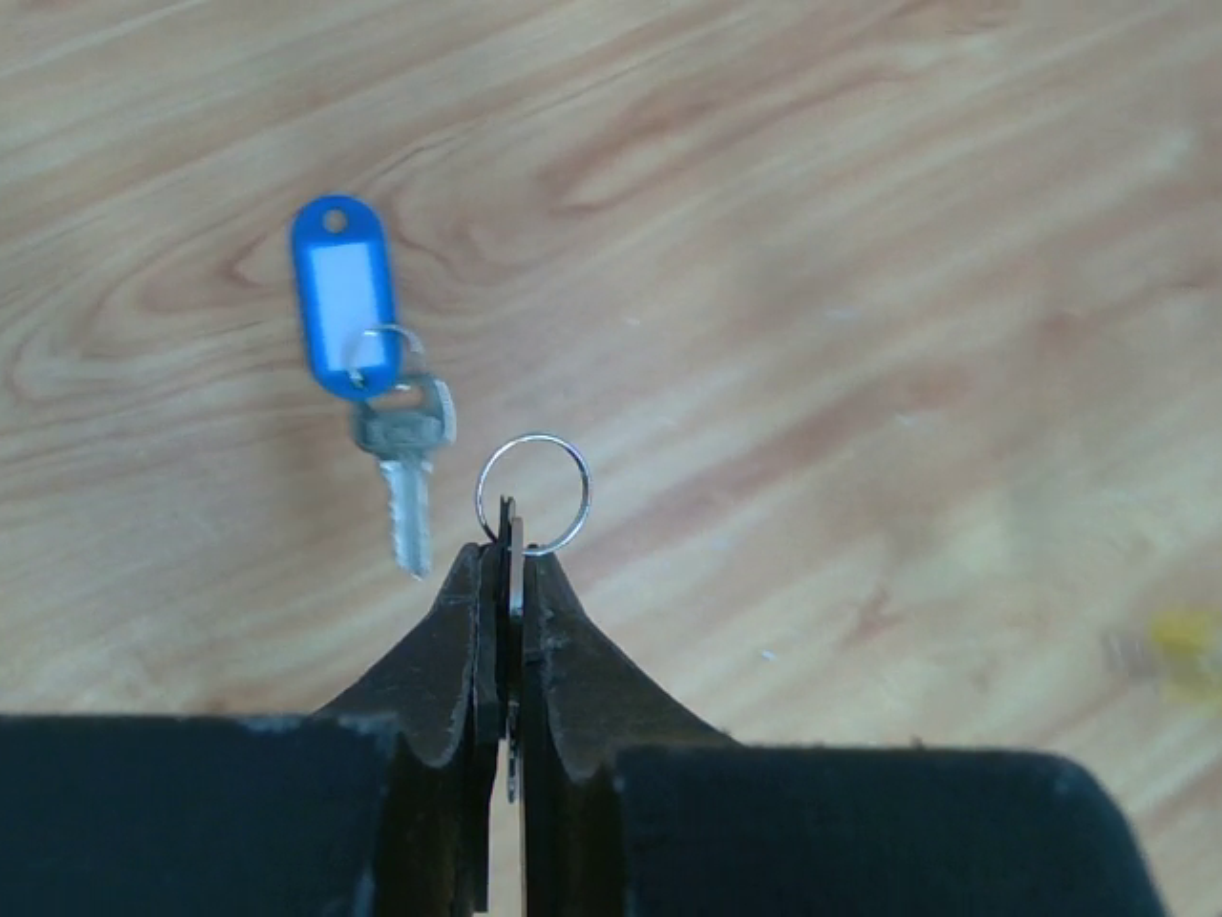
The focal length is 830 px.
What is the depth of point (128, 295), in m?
0.19
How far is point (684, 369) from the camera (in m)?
0.23
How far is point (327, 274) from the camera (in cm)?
19.5
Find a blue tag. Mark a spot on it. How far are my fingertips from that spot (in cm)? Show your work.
Where the fingertips would meet: pixel (509, 563), depth ~ 14.9 cm
Blue tag: pixel (342, 249), depth ~ 19.6 cm
Forward = object depth - fingertip depth = 19.6 - 14.9 = 4.7 cm
Right of the fingertips ~ -4.0 cm
Down from the fingertips ~ -6.9 cm
Total distance = sqrt(forward**2 + right**2 + down**2) = sqrt(4.7**2 + (-4.0)**2 + (-6.9)**2) = 9.3 cm
